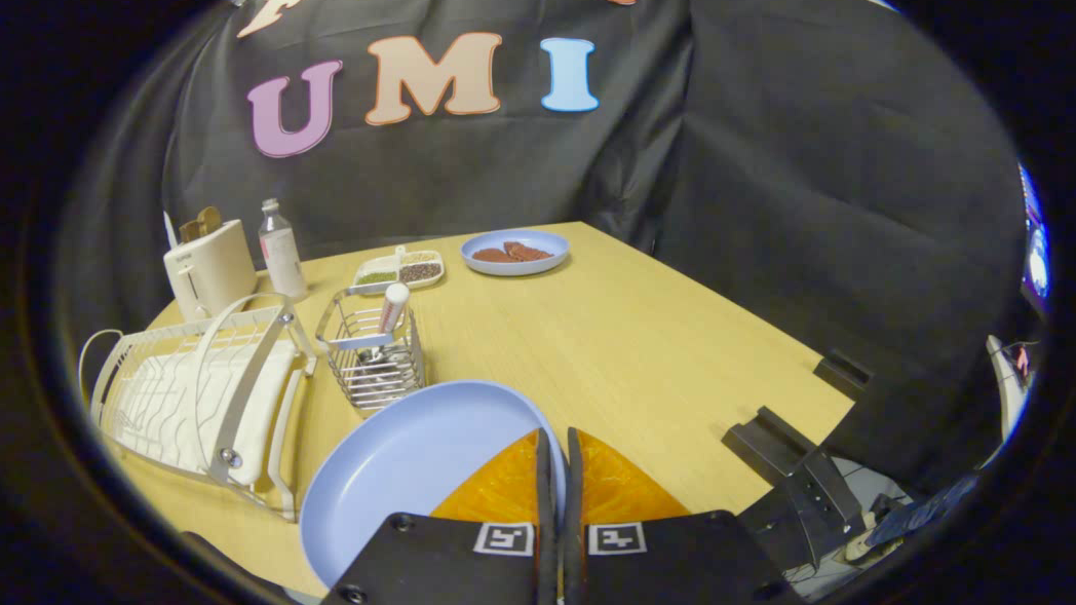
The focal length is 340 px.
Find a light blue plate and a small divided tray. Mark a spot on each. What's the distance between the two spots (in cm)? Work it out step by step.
Light blue plate: pixel (531, 238), depth ≈ 63.7 cm
Small divided tray: pixel (417, 261), depth ≈ 55.8 cm
Offset across the image ≈ 20.7 cm
Depth offset = 63.7 - 55.8 = 7.9 cm
Distance = sqrt(offset across the image^2 + depth offset^2) = sqrt(20.7^2 + 7.9^2) = 22.2 cm
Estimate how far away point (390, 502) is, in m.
0.14
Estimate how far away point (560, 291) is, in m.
0.49
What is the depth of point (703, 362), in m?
0.35
